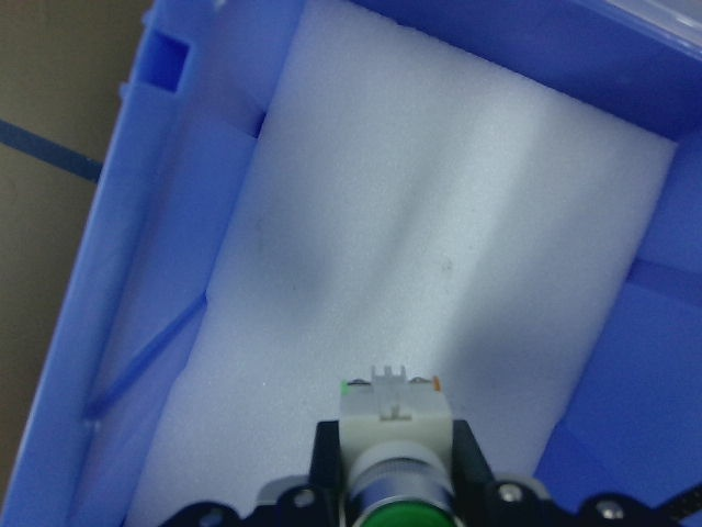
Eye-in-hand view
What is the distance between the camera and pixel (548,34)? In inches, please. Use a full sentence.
Pixel (548,34) lies at roughly 8.1 inches from the camera.
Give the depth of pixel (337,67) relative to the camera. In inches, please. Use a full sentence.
From the viewpoint of this photo, pixel (337,67) is 9.4 inches away.
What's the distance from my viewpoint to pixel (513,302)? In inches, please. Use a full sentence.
Pixel (513,302) is at a depth of 10.3 inches.
